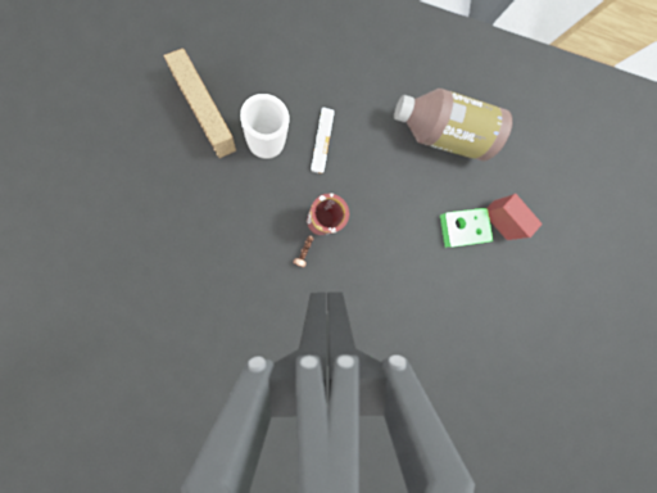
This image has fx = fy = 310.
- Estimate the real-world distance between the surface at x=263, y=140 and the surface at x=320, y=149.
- 4 inches.
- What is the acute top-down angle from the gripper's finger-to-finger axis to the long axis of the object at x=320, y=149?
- 80 degrees.
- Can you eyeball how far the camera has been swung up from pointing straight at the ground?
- 12 degrees.
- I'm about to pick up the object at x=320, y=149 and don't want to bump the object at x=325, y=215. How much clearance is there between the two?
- 2 inches.
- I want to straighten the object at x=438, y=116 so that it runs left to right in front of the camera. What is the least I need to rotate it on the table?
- 11 degrees.
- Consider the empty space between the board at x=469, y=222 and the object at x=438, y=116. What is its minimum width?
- 3 inches.
